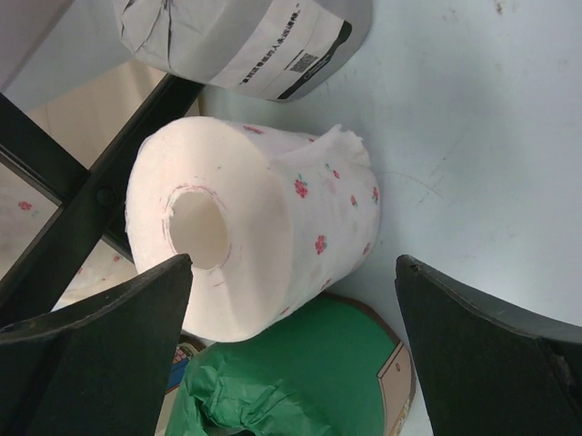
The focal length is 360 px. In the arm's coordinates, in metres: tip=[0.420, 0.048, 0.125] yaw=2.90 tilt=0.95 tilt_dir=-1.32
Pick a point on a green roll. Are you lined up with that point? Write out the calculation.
Green roll: at (326, 372)
Going straight down, the gripper lands at: (294, 259)
Gap right in the picture ≈ 0.004 m
Gap up in the picture ≈ -0.058 m
Picture right, in the arm's axes = (cos(yaw), sin(yaw)) = (cos(2.90), sin(2.90)) = (-0.971, 0.239)
Picture up, in the arm's axes = (-sin(yaw), cos(yaw)) = (-0.239, -0.971)
Move = gap right × picture right + gap up × picture up = 0.004 × (-0.971, 0.239) + (-0.058) × (-0.239, -0.971) = (0.010, 0.057) m
New position = tip + move = (0.420, 0.048) + (0.010, 0.057) = (0.430, 0.105) m
Length of the move = √(0.010² + 0.057²) = 0.058 m
Lined up (within 0.02 m)? 0.058 ≥ 0.02, so no
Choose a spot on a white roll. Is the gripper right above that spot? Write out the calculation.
White roll: at (271, 209)
Going straight down, the gripper lands at: (294, 259)
Gap right in the picture ≈ -0.005 m
Gap up in the picture ≈ 0.021 m
Picture right, in the arm's axes = (cos(yaw), sin(yaw)) = (cos(2.90), sin(2.90)) = (-0.971, 0.239)
Picture up, in the arm's axes = (-sin(yaw), cos(yaw)) = (-0.239, -0.971)
Move = gap right × picture right + gap up × picture up = -0.005 × (-0.971, 0.239) + 0.021 × (-0.239, -0.971) = (0.000, -0.022) m
New position = tip + move = (0.420, 0.048) + (0.000, -0.022) = (0.420, 0.026) m
Length of the move = √(0.000² + (-0.022)²) = 0.022 m
Lined up (within 0.02 m)? 0.022 ≥ 0.02, so no
